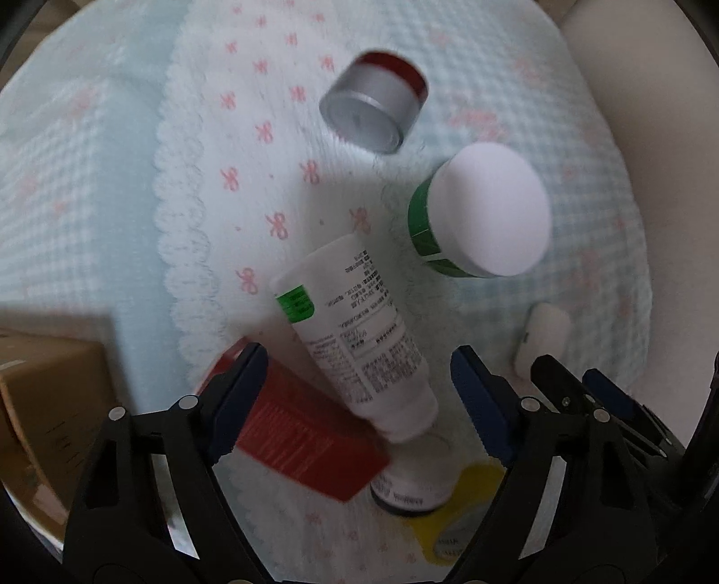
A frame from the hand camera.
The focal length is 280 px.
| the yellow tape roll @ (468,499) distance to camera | 6 inches |
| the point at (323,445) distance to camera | 5 inches |
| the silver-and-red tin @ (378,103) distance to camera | 5 inches |
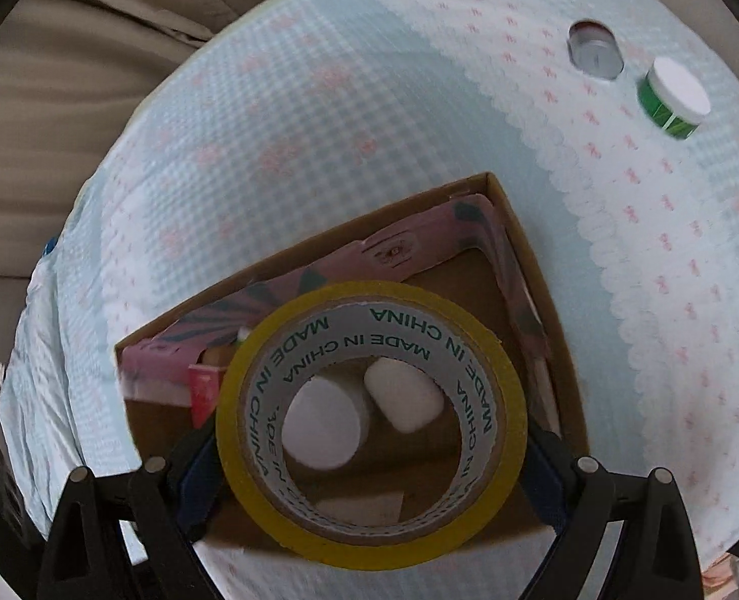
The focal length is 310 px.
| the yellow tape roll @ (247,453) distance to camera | 3 inches |
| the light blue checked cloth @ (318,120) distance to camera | 10 inches |
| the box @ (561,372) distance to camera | 4 inches |
